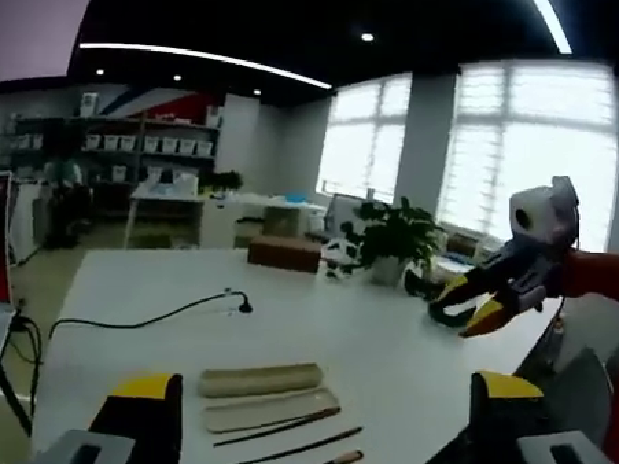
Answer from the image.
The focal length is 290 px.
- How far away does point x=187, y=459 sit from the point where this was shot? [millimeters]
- Approximately 291 mm.
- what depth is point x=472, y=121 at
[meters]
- Approximately 2.494 m.
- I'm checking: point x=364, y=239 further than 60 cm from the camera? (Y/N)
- Y.
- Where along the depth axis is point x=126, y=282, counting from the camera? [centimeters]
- Approximately 80.6 cm.
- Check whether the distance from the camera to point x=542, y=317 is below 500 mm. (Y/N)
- N.
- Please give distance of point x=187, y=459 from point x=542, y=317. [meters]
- Approximately 1.422 m.
